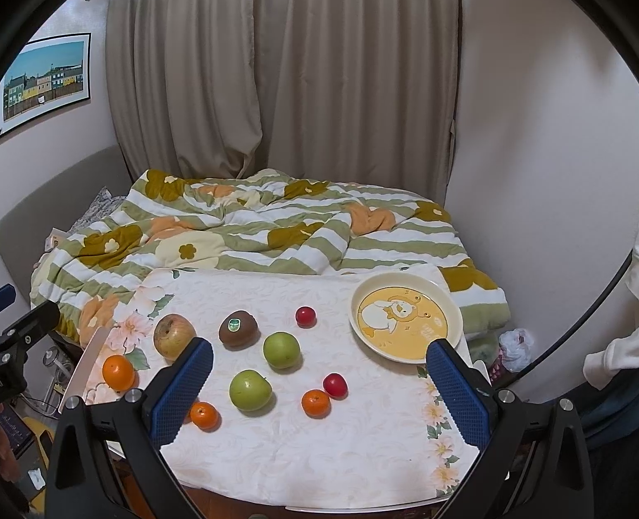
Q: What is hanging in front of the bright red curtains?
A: The curtains are greyish-beige, not red.
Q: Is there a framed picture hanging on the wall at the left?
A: Yes, a framed picture hangs on the left wall.
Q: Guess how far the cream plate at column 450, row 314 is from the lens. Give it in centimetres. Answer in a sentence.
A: Looking through the camera, the cream plate at column 450, row 314 is about 40.0 cm away.
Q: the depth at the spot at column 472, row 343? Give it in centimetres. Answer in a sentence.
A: Measured from the camera, the spot at column 472, row 343 is 60.5 cm away.
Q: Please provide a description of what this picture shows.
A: The picture shows a table with a floral cloth holding assorted fruit and a plate, with robotic grippers in the foreground and a bed with a striped, floral quilt in front of closed curtains behind it.
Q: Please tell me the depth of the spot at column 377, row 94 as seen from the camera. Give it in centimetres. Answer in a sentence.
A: The camera depth at the spot at column 377, row 94 is 116.7 cm.
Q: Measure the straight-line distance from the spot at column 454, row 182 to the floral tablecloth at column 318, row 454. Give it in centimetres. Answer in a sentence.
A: The actual distance between the spot at column 454, row 182 and the floral tablecloth at column 318, row 454 is close to 142.4 cm.
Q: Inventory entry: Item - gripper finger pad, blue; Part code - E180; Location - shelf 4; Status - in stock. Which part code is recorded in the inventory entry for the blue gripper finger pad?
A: The recorded part code is E180.
